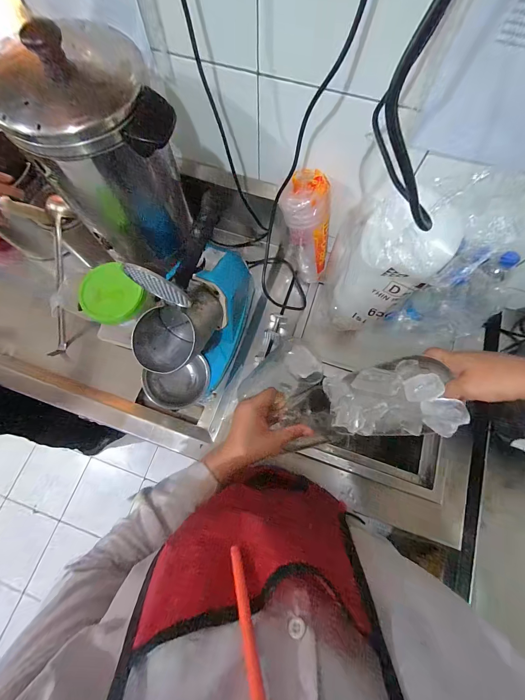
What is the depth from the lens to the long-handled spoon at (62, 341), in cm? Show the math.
Opposite edges: (57, 195), (59, 355)
Physical span parallel to the image plane ≈ 35.7 cm
Span in the image = √((59 - 57)² + (355 - 195)²) = 160 px
Focal length ≈ 270 px
Depth = focal length × physical span / span in the image = 270 × 35.7 / 160 = 60.2 cm
